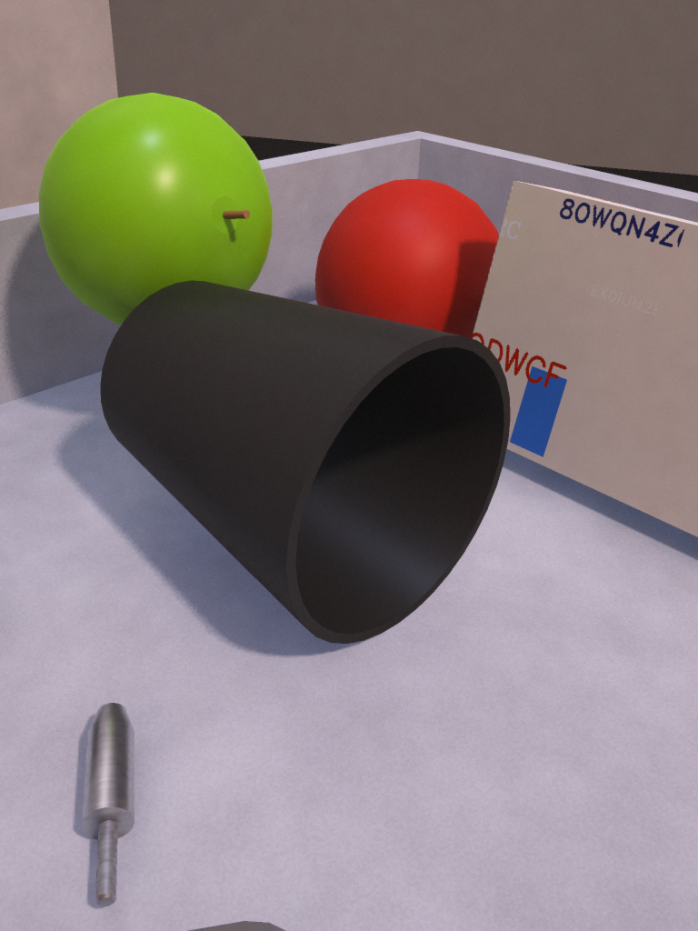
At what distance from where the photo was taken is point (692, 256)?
27.0 cm

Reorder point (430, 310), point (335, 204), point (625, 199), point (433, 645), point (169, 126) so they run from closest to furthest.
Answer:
point (433, 645) → point (169, 126) → point (430, 310) → point (625, 199) → point (335, 204)

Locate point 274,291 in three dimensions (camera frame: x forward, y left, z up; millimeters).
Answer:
(442, 37, 87)

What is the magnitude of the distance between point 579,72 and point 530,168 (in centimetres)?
321.7

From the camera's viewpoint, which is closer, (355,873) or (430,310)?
(355,873)

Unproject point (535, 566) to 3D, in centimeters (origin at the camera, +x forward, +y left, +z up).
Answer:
(27.9, -5.9, -3.2)

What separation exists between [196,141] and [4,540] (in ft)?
0.454

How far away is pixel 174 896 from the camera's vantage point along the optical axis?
182 mm

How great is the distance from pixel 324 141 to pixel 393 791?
3.689 meters

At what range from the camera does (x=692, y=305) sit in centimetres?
27.2

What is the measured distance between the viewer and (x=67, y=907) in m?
0.179

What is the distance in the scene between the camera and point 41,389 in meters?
0.368

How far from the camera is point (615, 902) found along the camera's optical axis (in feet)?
0.604

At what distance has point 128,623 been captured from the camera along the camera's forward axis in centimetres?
25.1

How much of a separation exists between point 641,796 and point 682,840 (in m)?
0.013

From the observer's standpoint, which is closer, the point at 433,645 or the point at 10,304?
the point at 433,645

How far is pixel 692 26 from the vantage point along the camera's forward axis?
3122 mm
